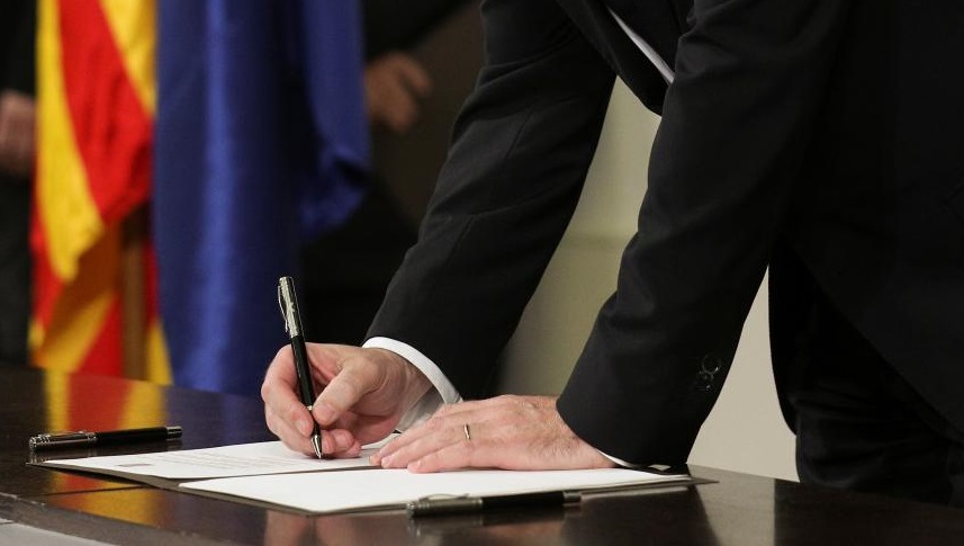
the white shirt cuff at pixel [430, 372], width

0.2 ft

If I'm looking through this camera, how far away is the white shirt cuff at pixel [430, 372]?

5.8 ft

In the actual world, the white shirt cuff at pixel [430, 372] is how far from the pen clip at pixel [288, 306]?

0.4 ft

